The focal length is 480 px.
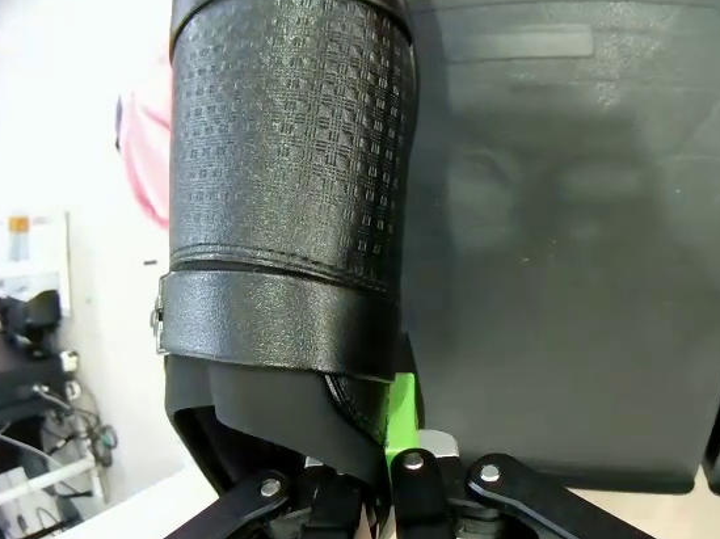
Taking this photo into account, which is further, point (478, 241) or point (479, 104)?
point (478, 241)

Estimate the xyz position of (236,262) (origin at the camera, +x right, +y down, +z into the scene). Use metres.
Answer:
(-0.026, -0.001, 0.099)

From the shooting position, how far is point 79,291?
203.9cm

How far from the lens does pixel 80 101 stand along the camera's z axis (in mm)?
1946

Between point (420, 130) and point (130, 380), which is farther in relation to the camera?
point (130, 380)

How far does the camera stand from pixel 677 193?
0.548 feet

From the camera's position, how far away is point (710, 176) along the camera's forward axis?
0.158 meters

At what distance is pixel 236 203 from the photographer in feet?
0.327

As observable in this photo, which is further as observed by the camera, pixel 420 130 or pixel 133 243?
pixel 133 243

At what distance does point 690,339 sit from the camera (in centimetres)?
18.2

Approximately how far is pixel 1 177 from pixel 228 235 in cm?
328.2

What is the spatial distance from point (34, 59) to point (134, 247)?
1.592 meters

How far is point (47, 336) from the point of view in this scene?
213.6cm

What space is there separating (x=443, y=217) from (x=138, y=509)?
1.591 metres

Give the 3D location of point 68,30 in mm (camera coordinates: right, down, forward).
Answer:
(-1578, -1279, 1995)

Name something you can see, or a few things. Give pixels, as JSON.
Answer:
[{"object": "black shoe", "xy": [289, 150]}]

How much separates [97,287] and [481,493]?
7.361ft

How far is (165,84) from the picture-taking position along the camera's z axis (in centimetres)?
56.0
